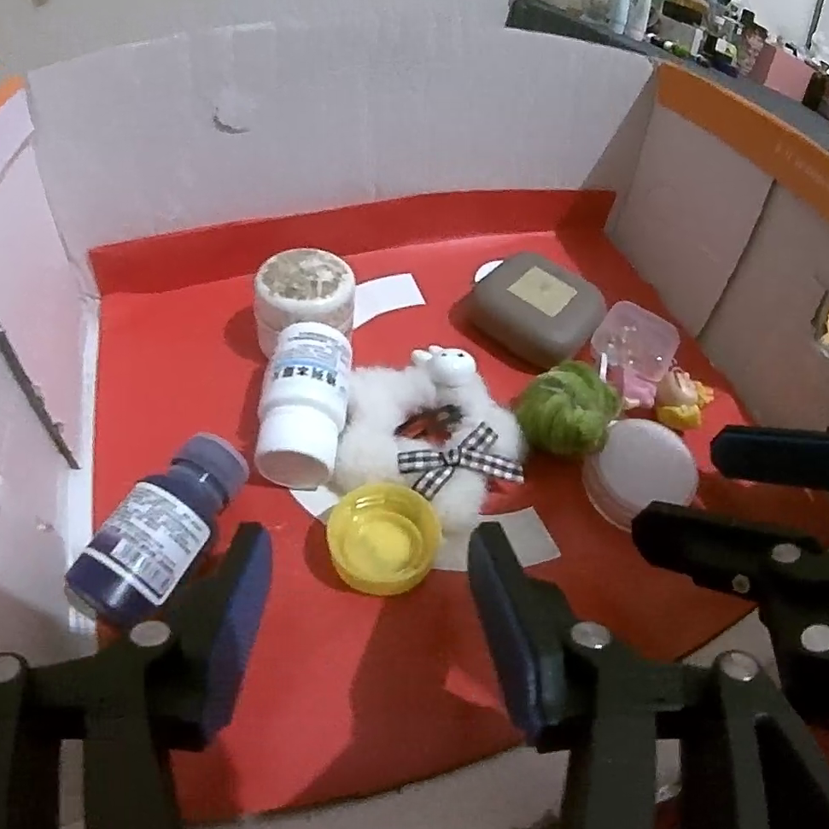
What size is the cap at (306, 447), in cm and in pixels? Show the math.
True size ≈ 2.2 cm
Edges: (258, 439), (335, 453)
Size in pixels = √((335 - 258)² + (453 - 439)²) = 78 px
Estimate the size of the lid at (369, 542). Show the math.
True size ≈ 3.0 cm
Edges: (330, 552), (439, 525)
Size in pixels = √((439 - 330)² + (552 - 525)²) = 112 px
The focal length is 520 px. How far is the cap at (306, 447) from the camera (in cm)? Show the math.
Depth = focal length × true size / size in pixels = 520 × 2.2 / 78 = 14.7 cm
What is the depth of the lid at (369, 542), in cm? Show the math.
Depth = focal length × true size / size in pixels = 520 × 3.0 / 112 = 13.9 cm
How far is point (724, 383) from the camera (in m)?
0.191
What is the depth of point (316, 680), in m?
0.118
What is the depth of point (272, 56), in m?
0.159
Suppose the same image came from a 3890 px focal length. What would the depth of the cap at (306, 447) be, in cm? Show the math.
Depth = focal length × true size / size in pixels = 3890 × 2.2 / 78 = 109.7 cm
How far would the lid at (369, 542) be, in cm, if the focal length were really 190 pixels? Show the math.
Depth = focal length × true size / size in pixels = 190 × 3.0 / 112 = 5.1 cm
